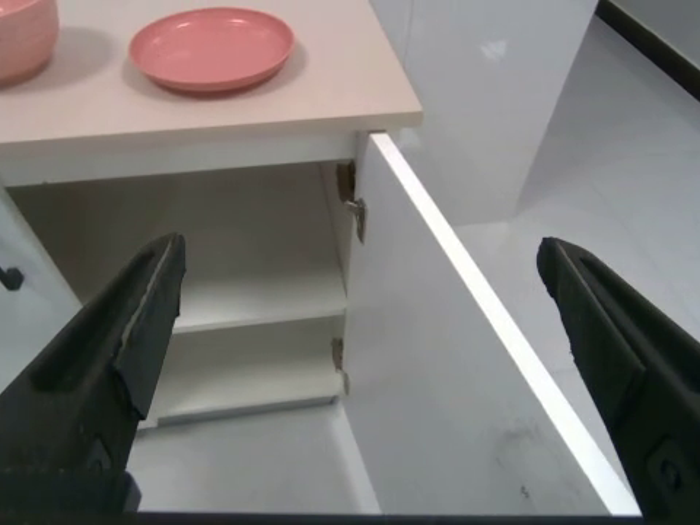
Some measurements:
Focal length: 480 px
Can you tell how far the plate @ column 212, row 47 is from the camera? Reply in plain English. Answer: From the lens, the plate @ column 212, row 47 is about 52.0 cm away.
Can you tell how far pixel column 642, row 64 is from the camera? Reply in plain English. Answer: From the lens, pixel column 642, row 64 is about 205.9 cm away.
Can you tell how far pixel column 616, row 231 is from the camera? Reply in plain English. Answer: From the lens, pixel column 616, row 231 is about 151.5 cm away.
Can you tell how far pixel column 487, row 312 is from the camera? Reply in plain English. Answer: From the lens, pixel column 487, row 312 is about 35.1 cm away.
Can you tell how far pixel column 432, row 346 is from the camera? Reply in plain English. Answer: From the lens, pixel column 432, row 346 is about 45.6 cm away.
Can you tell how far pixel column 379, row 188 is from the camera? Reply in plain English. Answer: From the lens, pixel column 379, row 188 is about 49.3 cm away.
